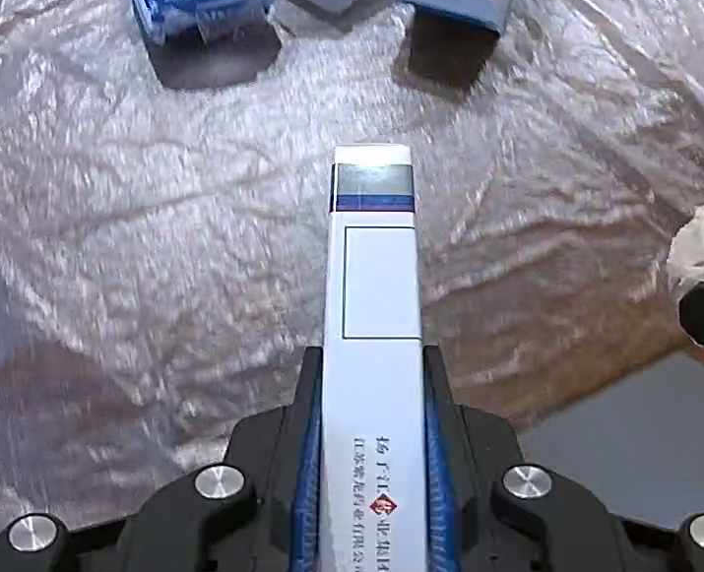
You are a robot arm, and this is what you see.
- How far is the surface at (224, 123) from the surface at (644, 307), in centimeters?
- roughly 16.2 cm
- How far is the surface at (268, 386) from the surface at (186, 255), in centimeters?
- roughly 5.0 cm
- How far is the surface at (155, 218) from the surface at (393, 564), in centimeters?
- roughly 14.1 cm
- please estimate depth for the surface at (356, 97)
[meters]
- roughly 0.224 m
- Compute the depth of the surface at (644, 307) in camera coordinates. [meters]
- roughly 0.185 m
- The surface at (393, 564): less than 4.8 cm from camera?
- nope
